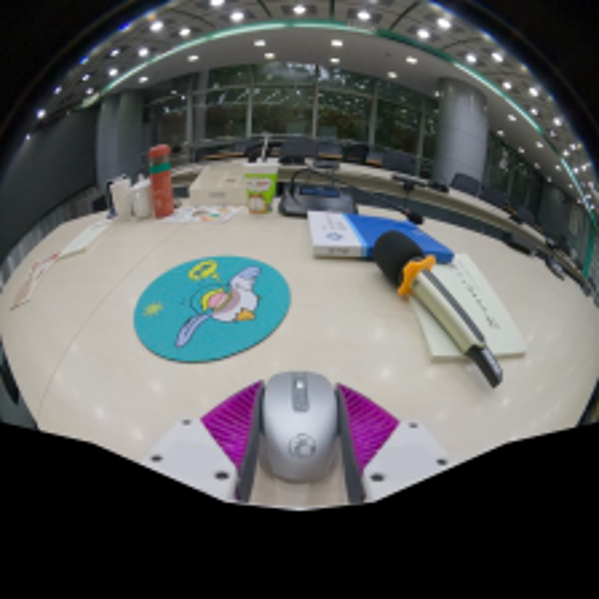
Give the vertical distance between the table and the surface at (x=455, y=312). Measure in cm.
4.5 cm
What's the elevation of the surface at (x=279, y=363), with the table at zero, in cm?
0.0 cm
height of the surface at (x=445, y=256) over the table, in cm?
3.1 cm
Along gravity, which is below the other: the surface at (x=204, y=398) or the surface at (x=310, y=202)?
the surface at (x=204, y=398)
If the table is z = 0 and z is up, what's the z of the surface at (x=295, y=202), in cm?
3.1 cm
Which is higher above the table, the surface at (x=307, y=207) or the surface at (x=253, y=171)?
the surface at (x=253, y=171)
